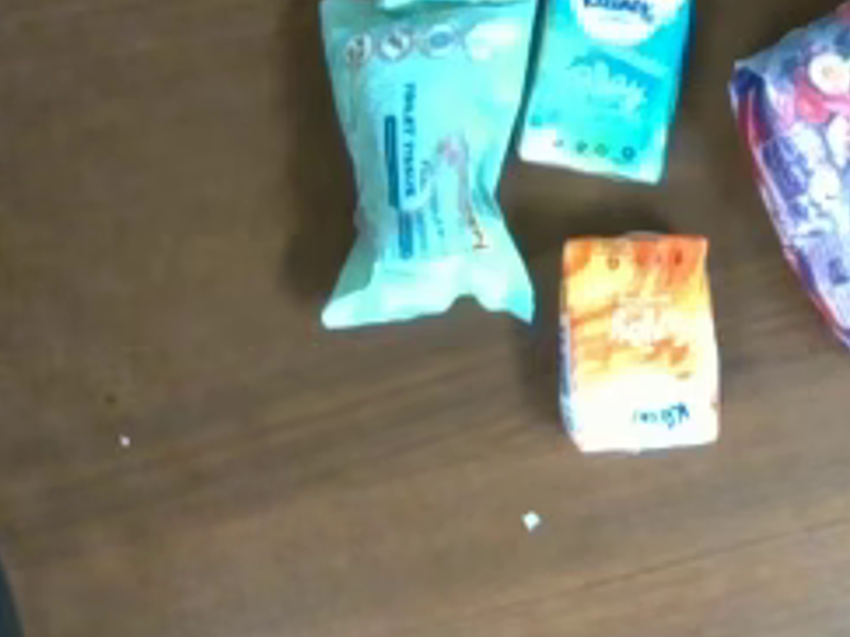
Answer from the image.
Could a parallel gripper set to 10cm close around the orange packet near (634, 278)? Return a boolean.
true
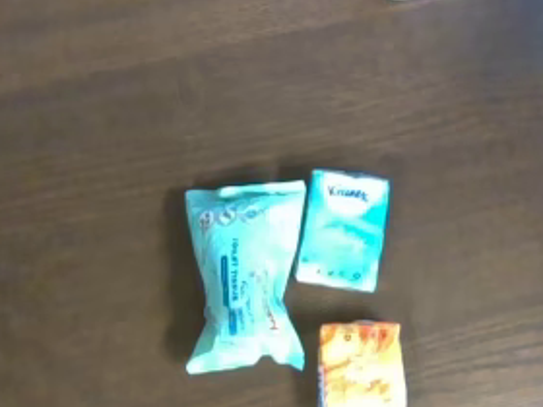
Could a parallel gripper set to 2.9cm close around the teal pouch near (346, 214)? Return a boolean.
false
